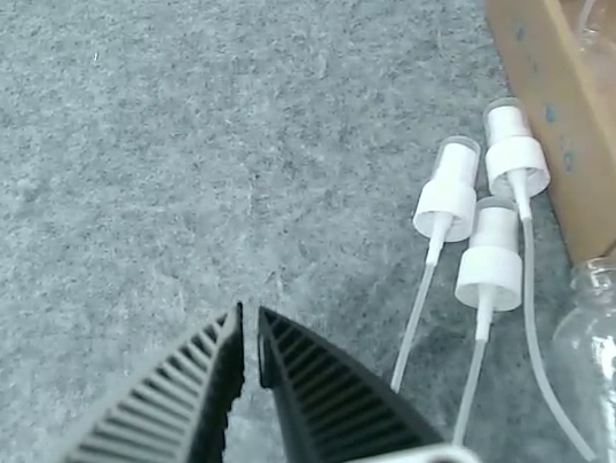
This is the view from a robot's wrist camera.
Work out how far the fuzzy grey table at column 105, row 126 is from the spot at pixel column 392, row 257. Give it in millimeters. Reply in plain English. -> Estimated: 141 mm.
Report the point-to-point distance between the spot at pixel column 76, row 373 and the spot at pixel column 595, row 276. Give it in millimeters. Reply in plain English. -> That's roughly 187 mm.
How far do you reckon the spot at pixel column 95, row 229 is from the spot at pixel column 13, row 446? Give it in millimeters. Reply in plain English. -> ~85 mm
